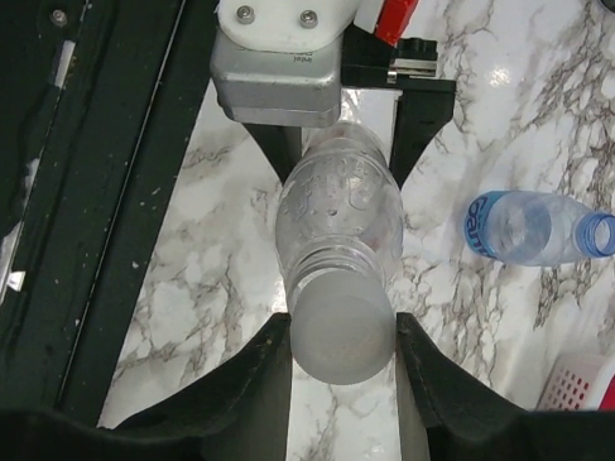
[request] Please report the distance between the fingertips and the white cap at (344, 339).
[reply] 0.4 in.
